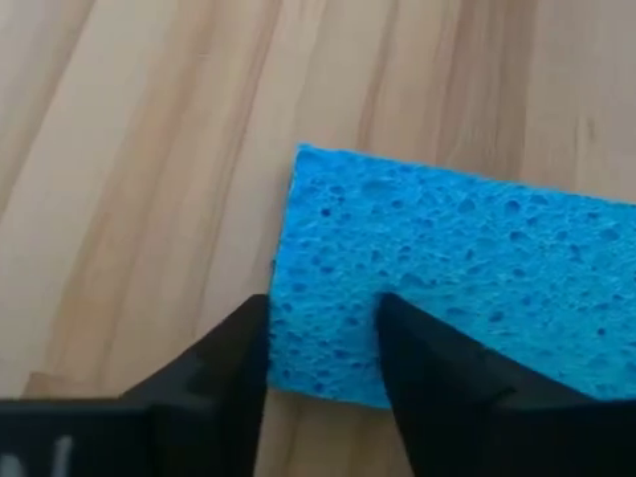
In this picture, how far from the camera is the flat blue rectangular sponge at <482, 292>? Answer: 10.1 cm
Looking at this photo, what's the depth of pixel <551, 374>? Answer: 9.9 cm
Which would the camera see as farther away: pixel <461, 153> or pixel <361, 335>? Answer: pixel <461, 153>
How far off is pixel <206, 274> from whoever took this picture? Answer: 11.0 cm
